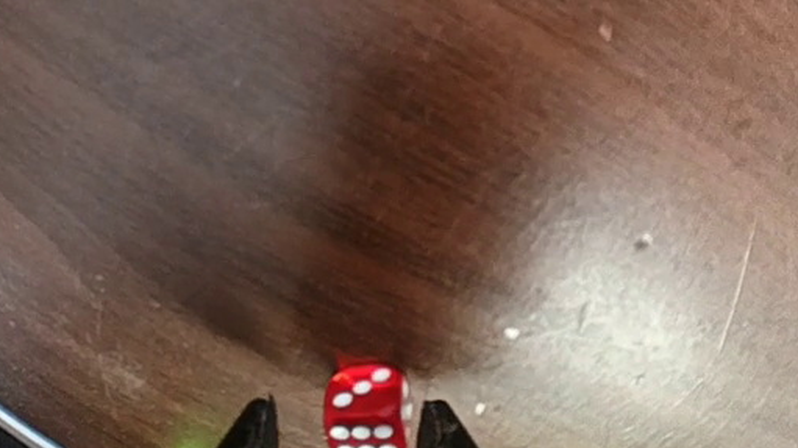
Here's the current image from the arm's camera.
red die visible:
true
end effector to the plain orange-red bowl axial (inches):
not in frame
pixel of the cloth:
cloth not found
